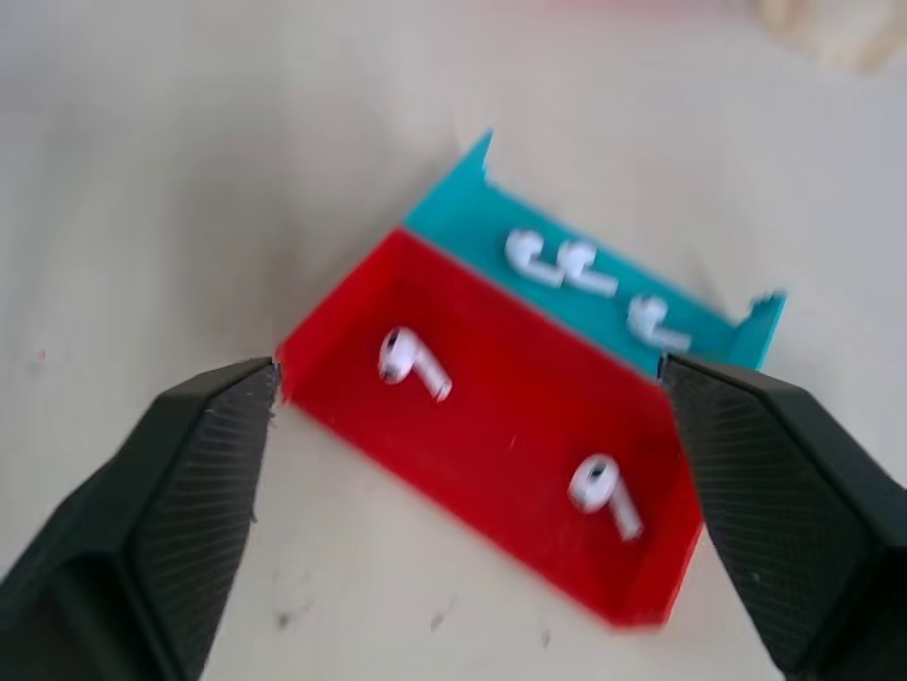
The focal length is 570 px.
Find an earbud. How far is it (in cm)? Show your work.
Pixel: (597, 485)
Edges: (582, 510), (627, 491)
Size in pixels = √((627 - 582)² + (510 - 491)²) = 49 px
Actual size ≈ 1.9 cm
Depth = focal length × actual size / size in pixels = 570 × 1.9 / 49 = 22.1 cm
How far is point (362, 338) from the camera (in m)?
0.241
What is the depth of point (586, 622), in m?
0.201
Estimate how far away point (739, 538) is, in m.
0.078
